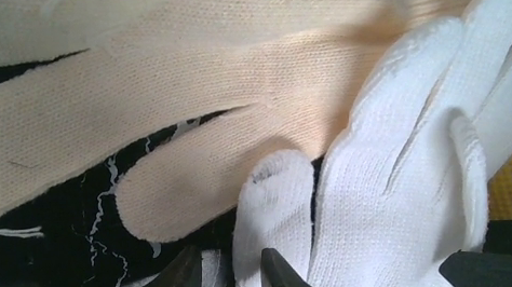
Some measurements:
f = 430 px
### In this wrist-cam shot, is the white knit glove at (450, 101) right of the fingers?
1. No
2. Yes
2. Yes

### What distance is the white knit glove at (450, 101) from the camera at?
1. 155 mm
2. 275 mm
3. 87 mm
1. 155 mm

